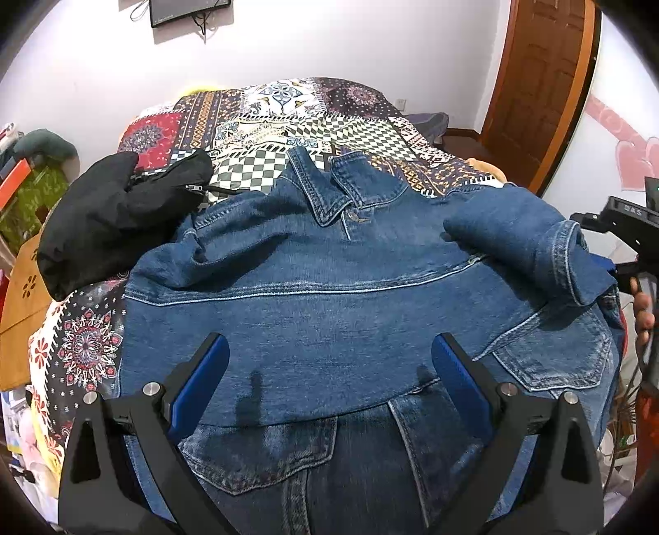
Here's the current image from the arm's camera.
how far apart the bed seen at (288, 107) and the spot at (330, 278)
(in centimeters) Approximately 49.9 centimeters.
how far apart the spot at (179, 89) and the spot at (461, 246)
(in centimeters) Approximately 143.6 centimeters.
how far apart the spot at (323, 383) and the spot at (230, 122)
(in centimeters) Approximately 53.1 centimeters.
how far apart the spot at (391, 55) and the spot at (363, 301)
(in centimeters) Approximately 162.2 centimeters.
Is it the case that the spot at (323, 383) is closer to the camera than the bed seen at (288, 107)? Yes.
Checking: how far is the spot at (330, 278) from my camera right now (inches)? Approximately 8.5 inches.
